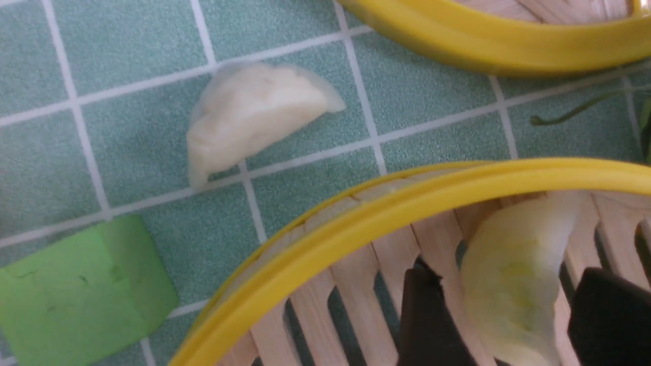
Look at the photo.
(1) How far from the camera would you say the spot at (139,186) is? Tell me briefly.
Solution: Measured from the camera, the spot at (139,186) is 163 mm away.
(2) From where this photo was taken, how far away is the spot at (601,38)? Tell me briefly.
Solution: The camera sees the spot at (601,38) at a depth of 151 mm.
(3) From where this photo was taken, how far away is the spot at (480,16)? Tell me briefly.
Solution: The range from the camera to the spot at (480,16) is 148 mm.
(4) Find the depth of the spot at (235,133). Tell me briefly.
Solution: In this image, the depth of the spot at (235,133) is roughly 142 mm.
(5) Give me the direct distance from the spot at (480,16) to the spot at (235,133). Tell me briefly.
Solution: The spot at (235,133) lies at a distance from the spot at (480,16) of about 86 mm.
